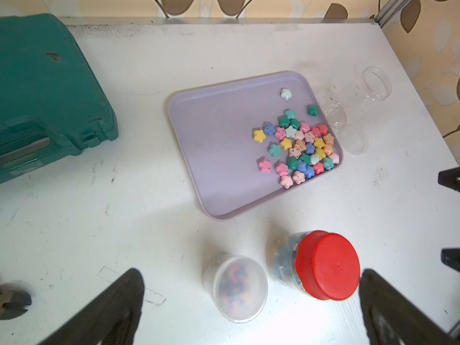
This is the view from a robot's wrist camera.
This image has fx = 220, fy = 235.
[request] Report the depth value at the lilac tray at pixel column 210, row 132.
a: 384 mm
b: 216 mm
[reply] a
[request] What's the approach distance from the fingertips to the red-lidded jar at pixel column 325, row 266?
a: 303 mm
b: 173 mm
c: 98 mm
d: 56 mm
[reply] c
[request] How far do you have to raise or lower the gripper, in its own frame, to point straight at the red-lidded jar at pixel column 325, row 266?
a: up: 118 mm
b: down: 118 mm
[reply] b
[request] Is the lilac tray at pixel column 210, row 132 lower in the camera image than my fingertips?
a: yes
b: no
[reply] b
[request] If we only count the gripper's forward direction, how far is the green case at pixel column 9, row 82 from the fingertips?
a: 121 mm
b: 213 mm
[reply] b
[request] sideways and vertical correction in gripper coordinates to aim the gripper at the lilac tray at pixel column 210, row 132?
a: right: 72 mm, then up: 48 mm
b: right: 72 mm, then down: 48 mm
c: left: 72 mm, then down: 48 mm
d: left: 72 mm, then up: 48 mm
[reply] c
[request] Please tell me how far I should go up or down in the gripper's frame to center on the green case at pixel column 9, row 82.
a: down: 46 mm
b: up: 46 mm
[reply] b
